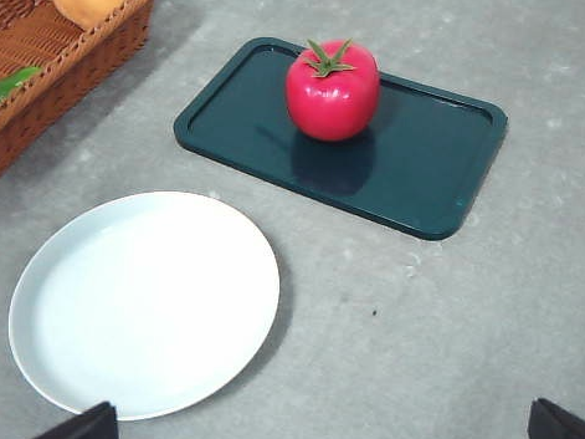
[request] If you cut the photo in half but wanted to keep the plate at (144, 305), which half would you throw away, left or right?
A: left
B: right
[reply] B
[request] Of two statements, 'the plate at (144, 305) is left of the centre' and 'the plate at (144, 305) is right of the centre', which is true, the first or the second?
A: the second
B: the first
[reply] B
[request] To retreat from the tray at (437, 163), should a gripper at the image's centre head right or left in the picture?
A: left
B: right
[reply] A
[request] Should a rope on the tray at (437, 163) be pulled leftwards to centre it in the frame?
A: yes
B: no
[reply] A
